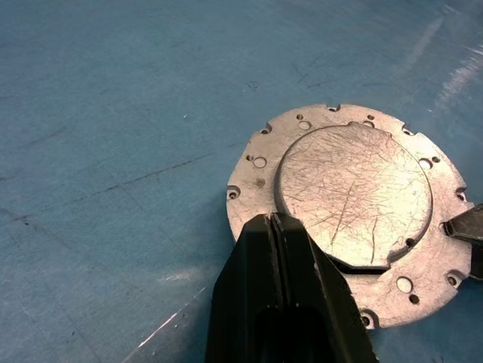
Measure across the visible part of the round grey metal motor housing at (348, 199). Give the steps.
Physical size ≈ 9.0 cm
Edges: (252, 135), (465, 278)
Size in the image = √((465 − 252)² + (278 − 135)²) = 257 px
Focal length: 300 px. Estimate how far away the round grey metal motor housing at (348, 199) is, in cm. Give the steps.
Depth = focal length × physical size / size in the image = 300 × 9.0 / 257 = 10.5 cm
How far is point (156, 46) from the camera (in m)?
0.21
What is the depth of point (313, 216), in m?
0.10
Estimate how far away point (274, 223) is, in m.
0.09
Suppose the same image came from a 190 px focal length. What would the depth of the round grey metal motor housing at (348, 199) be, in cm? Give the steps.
Depth = focal length × physical size / size in the image = 190 × 9.0 / 257 = 6.7 cm
